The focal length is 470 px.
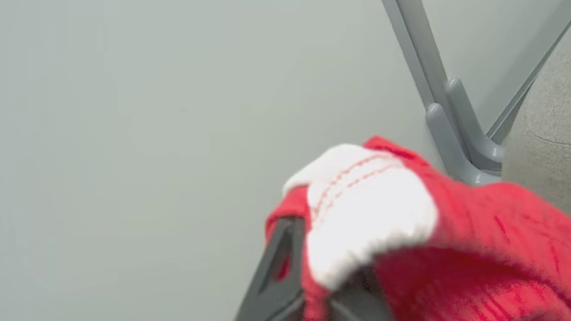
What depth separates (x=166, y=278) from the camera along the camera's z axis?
1.670ft

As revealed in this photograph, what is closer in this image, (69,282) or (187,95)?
(69,282)

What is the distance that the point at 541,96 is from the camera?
0.498 m

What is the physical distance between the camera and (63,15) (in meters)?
0.420

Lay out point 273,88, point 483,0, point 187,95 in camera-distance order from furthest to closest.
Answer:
point 483,0 → point 273,88 → point 187,95

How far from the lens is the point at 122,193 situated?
47.1 cm

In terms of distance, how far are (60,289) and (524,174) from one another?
19.11 inches

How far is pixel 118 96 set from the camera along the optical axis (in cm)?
46.1

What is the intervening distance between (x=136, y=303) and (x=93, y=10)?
0.296 meters

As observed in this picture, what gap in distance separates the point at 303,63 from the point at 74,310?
1.271 ft

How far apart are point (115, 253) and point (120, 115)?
14.0cm

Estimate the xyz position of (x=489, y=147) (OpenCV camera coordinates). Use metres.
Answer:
(0.381, -0.025, 0.850)

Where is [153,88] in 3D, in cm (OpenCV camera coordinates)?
(-13.3, -7.3, 48.2)

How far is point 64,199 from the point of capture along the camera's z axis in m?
0.437

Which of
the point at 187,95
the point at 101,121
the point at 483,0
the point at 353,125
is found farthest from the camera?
the point at 483,0

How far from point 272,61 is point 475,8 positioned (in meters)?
0.452

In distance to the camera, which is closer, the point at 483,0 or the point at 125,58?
the point at 125,58

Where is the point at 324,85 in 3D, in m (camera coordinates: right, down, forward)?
(0.054, -0.100, 0.626)

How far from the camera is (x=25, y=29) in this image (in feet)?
1.319

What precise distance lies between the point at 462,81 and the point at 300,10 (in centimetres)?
37.3

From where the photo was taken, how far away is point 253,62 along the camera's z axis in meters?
0.555

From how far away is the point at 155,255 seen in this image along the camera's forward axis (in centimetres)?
50.0

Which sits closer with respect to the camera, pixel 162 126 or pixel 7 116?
pixel 7 116
